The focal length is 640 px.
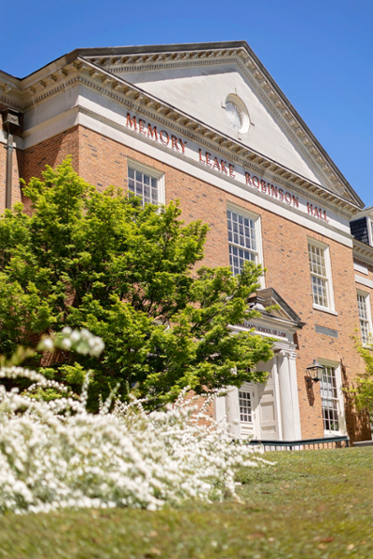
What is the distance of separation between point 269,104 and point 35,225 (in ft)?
43.8

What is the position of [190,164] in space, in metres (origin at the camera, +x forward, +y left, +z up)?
(18.31, -0.12, 3.30)

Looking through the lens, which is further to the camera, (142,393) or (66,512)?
(142,393)

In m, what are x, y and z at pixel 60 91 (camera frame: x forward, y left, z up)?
(15.91, 3.15, 4.68)

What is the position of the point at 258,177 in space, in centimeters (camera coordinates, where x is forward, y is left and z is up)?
(2109, -239, 338)

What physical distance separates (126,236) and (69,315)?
179 cm

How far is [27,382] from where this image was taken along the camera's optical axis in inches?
490

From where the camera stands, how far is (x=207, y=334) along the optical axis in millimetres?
11594

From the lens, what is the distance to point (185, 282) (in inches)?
485

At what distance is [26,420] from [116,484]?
920 mm

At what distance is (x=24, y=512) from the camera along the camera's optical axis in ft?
16.3

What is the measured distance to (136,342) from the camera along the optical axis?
10.7 m

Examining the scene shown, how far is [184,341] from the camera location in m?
10.9

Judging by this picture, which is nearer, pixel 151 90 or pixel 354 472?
pixel 354 472

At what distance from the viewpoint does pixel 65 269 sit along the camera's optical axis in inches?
490

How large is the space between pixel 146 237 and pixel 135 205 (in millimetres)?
1839

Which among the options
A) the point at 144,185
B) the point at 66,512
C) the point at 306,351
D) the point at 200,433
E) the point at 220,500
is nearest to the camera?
the point at 66,512

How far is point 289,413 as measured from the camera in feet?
62.7

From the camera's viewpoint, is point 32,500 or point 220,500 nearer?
point 32,500

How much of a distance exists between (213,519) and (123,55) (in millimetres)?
14191

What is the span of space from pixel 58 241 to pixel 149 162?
5552mm

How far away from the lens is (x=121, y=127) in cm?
1628

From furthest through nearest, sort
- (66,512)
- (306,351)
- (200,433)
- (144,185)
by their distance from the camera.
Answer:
(306,351), (144,185), (200,433), (66,512)
